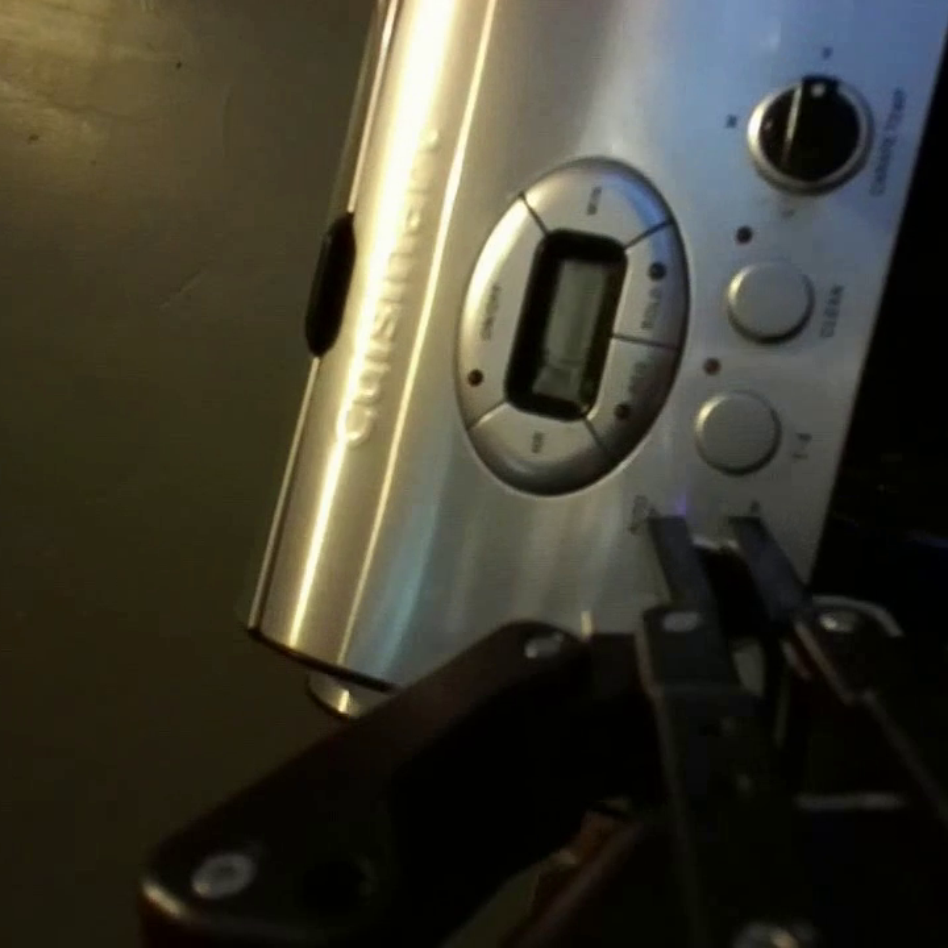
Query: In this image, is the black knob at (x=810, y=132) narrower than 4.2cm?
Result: yes
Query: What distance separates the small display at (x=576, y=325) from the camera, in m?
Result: 0.182m
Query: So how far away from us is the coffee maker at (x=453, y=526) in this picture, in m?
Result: 0.184m
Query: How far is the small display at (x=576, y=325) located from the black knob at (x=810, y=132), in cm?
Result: 5.3cm
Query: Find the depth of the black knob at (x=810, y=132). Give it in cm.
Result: 16.7cm
